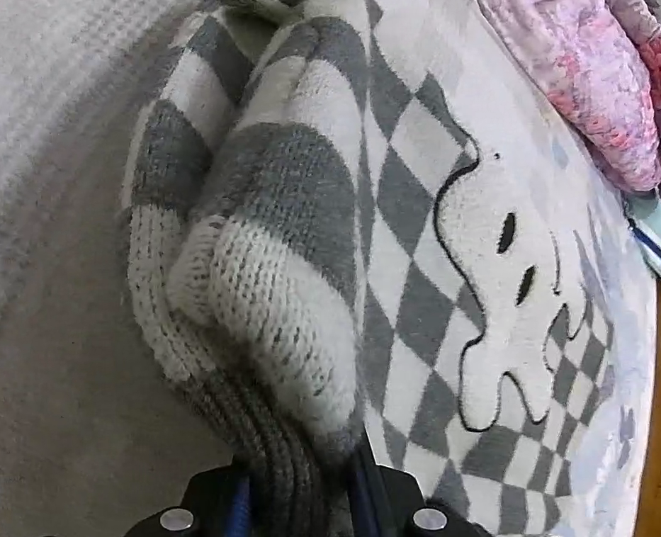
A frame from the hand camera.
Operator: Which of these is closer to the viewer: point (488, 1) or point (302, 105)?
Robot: Should be point (302, 105).
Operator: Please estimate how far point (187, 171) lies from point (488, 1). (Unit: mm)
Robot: About 550 millimetres apart.
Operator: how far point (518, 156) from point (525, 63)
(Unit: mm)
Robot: I'd say 187 millimetres.
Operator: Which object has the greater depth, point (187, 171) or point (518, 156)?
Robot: Point (518, 156) is the more distant one.
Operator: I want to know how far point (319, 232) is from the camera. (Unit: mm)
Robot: Depth: 109 millimetres.
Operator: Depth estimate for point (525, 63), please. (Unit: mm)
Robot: I'd say 521 millimetres.
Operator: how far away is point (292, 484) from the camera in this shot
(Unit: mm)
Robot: Looks like 93 millimetres.
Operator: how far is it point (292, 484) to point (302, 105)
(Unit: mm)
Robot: I get 107 millimetres.
